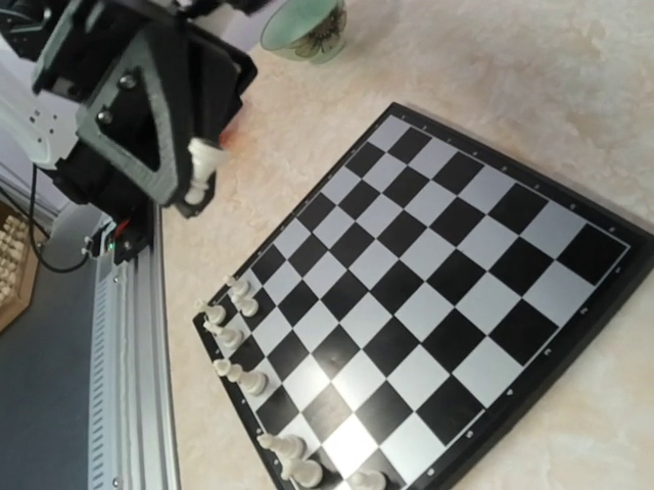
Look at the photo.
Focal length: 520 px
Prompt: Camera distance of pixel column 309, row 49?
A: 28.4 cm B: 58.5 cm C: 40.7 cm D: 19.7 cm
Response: B

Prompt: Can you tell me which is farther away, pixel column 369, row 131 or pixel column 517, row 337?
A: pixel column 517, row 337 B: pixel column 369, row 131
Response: B

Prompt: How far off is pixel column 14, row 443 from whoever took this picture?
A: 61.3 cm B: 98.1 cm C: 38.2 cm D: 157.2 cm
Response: A

